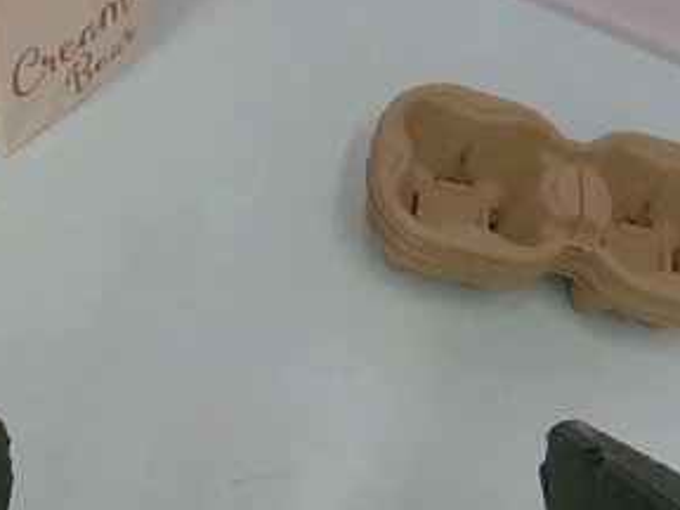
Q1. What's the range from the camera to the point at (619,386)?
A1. 50.4 centimeters

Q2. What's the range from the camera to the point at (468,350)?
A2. 49.2 centimeters

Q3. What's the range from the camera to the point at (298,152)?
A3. 53.5 centimeters

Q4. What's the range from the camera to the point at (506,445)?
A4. 46.8 centimeters

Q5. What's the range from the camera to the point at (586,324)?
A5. 52.0 centimeters

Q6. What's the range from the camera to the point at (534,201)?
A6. 48.8 centimeters

